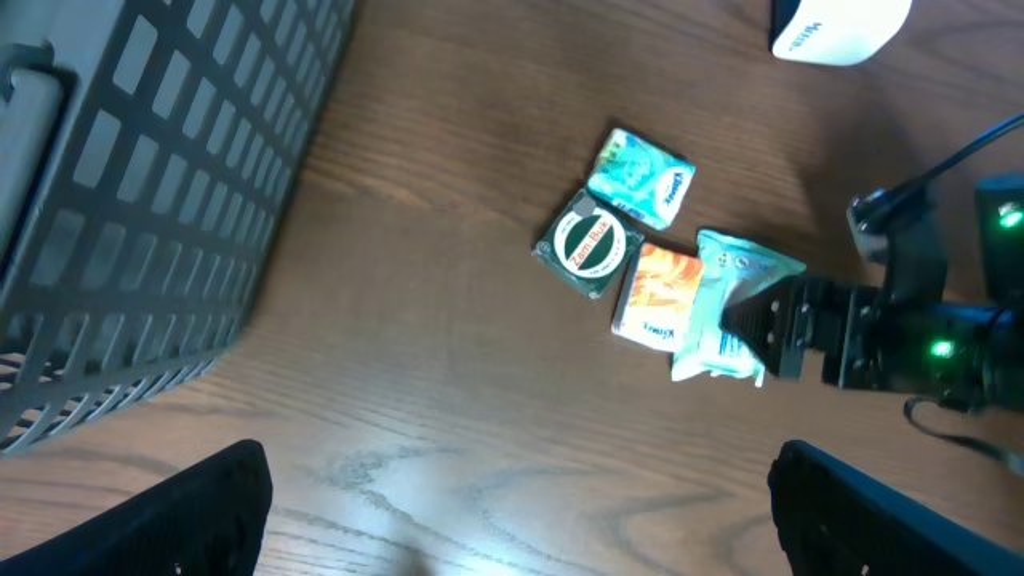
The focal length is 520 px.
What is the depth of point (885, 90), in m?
0.46
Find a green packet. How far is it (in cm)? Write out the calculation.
Location: (592, 240)
Edge pixels: (562, 278), (613, 213)
Size in the image = √((613 − 562)² + (278 − 213)²) = 83 px
Physical size ≈ 6.5 cm
Depth = focal length × physical size ÷ size in the image = 520 × 6.5 ÷ 83 = 40.7 cm
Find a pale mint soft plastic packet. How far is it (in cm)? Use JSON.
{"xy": [744, 266], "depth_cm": 41.0}
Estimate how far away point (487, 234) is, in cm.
42.2
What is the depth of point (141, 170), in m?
0.20
